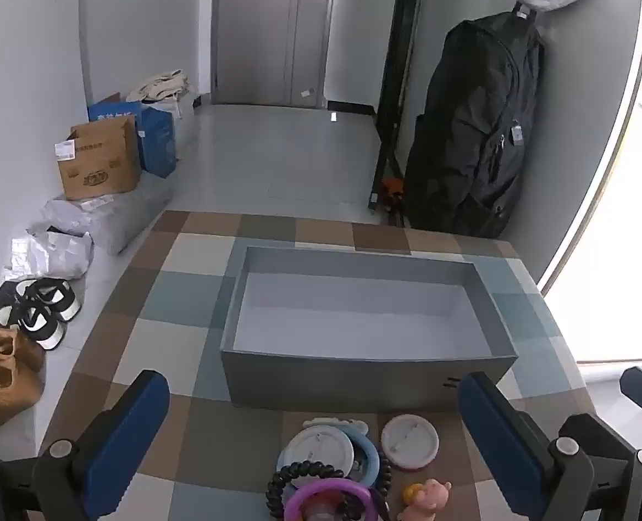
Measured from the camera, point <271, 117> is 211.5cm away.
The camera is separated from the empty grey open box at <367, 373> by 18.3cm.
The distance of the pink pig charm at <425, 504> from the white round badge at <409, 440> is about 5.3cm.
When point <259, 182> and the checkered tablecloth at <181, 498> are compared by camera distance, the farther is point <259, 182>.
